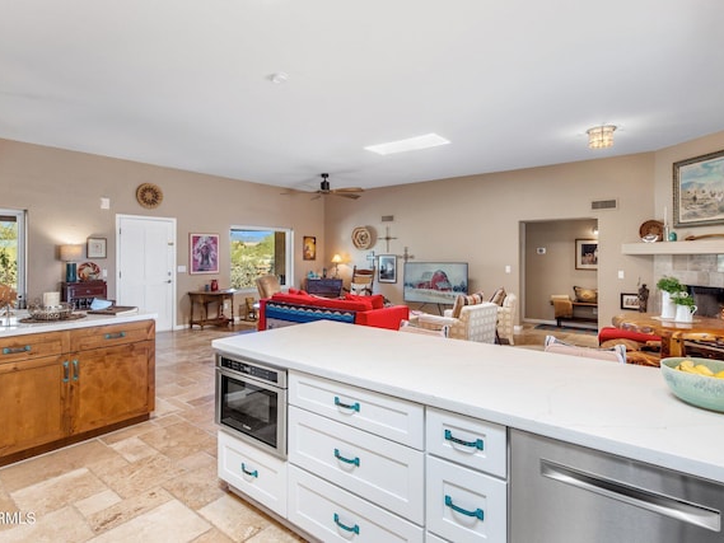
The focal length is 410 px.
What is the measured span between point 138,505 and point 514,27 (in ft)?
12.5

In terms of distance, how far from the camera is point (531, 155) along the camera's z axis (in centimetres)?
627

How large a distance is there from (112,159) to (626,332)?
24.7ft

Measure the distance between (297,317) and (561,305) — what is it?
544 centimetres

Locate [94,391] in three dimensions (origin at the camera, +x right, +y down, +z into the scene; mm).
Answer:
(-1946, 871, 2899)

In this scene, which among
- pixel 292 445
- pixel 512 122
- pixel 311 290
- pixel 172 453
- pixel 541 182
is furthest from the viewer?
pixel 311 290

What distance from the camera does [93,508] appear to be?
7.11 ft

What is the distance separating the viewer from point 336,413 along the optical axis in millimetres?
1722

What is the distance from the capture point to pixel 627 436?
1098 millimetres

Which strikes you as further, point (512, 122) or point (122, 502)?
point (512, 122)

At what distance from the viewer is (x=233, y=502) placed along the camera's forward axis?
2.23m

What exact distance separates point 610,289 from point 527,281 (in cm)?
243

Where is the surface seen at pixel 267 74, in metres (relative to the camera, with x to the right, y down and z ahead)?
(-0.81, -1.70, 3.47)

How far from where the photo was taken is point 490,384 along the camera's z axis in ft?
5.02

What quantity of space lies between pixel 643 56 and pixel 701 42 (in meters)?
0.35

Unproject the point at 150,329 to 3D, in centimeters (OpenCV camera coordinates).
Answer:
(-172, 48, 325)

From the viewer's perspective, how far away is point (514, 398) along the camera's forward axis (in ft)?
4.51

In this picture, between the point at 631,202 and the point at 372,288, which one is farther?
the point at 372,288

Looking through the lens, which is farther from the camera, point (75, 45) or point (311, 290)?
point (311, 290)

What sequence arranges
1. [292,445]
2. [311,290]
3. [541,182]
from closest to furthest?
[292,445] < [541,182] < [311,290]

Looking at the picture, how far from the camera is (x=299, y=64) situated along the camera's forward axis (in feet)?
10.9

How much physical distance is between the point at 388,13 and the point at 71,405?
3.43 meters

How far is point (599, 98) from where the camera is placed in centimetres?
404
